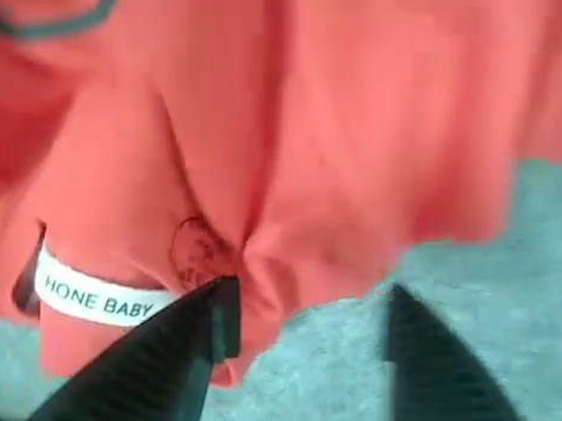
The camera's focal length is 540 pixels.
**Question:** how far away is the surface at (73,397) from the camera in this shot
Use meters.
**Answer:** 0.088 m.

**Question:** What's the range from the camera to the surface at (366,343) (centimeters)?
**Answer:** 18.6 cm.

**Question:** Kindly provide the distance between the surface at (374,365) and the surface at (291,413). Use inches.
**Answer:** 1.7 in.

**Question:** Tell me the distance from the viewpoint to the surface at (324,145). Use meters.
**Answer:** 0.135 m.

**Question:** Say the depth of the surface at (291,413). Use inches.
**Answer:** 8.3 in.

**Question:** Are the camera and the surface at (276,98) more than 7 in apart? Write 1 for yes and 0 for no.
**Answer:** 0

